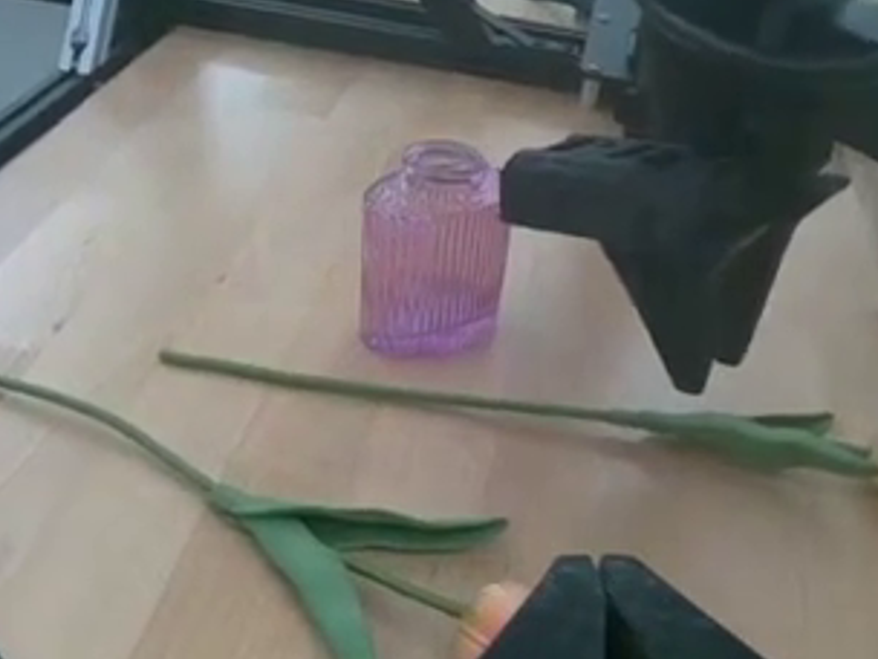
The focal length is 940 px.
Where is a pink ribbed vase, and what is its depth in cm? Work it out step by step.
Position in the image: (431, 267)
Endpoints: (434, 143), (434, 354)
Size in the image = 354 - 143 = 211 px
Actual size ≈ 8.5 cm
Distance = focal length · actual size / size in the image = 940 · 8.5 / 211 = 37.9 cm
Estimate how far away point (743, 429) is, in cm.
37.5
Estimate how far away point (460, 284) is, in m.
0.386
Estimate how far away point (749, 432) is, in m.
0.374
